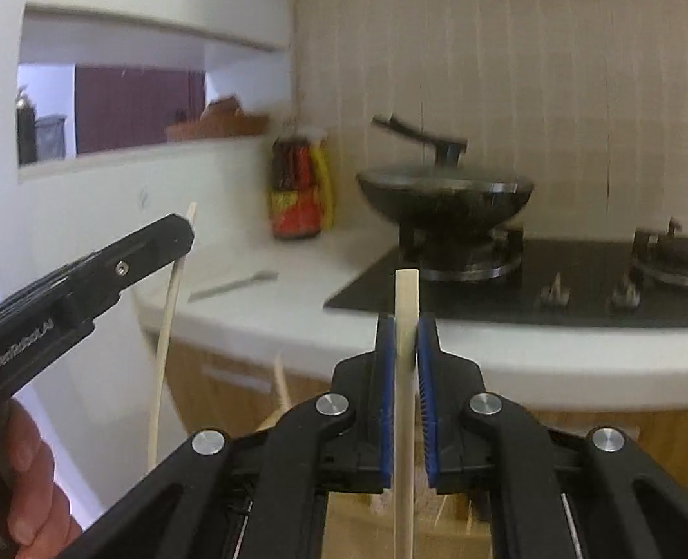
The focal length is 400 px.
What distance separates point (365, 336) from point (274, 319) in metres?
0.139

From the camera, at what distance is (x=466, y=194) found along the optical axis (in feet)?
1.649

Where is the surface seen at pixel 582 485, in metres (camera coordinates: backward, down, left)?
(-0.061, 0.043, -0.045)

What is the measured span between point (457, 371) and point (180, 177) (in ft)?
2.414

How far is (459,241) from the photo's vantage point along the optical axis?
643 millimetres

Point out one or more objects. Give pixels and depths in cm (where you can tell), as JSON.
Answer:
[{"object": "white counter", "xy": [601, 355], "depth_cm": 34.9}, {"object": "lidded wok", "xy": [446, 194], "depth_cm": 51.1}, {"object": "black gas hob", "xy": [569, 284]}, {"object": "sauce bottle", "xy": [296, 194], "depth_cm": 89.4}]

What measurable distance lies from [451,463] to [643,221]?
3.106ft

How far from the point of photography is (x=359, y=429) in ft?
0.262

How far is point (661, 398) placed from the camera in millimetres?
303

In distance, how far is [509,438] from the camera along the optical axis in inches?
2.66

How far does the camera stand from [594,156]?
73.2 centimetres

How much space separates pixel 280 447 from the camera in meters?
0.072

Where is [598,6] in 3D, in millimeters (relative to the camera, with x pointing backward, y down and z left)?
(-596, -609, -556)

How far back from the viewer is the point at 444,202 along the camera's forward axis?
20.64 inches

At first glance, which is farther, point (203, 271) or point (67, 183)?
point (203, 271)

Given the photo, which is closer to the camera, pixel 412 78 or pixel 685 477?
pixel 685 477

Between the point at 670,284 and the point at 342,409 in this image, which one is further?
the point at 670,284

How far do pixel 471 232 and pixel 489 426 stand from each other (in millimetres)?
548
